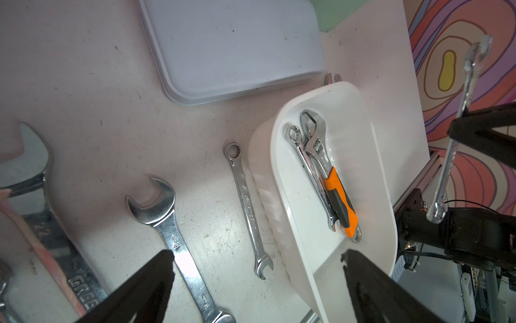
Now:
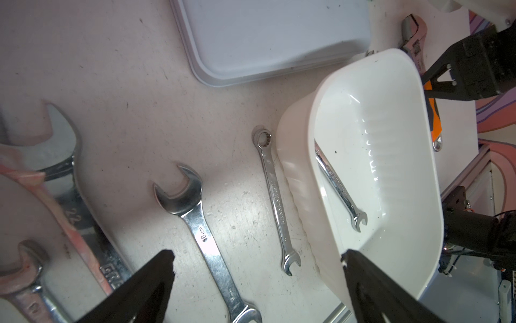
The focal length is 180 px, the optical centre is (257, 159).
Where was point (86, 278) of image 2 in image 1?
[52, 294]
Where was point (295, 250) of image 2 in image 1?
[267, 255]
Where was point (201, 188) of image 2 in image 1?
[174, 198]
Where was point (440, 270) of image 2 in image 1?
[406, 267]
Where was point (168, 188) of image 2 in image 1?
[141, 200]
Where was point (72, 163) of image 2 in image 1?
[43, 179]
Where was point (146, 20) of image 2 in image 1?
[121, 47]
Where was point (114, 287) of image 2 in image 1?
[83, 299]
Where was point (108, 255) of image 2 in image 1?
[78, 267]
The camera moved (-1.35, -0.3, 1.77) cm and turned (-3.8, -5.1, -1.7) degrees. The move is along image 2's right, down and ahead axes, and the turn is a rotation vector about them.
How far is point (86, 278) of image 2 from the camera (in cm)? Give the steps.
Match in image 1: (52, 294)
Lens distortion: small, but non-square pixels can throw off triangulation
Estimated depth ≈ 12.3 cm
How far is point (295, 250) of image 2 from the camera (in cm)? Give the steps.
Match in image 1: (267, 255)
Lens distortion: small, but non-square pixels can throw off triangulation
Estimated depth ≈ 20.1 cm
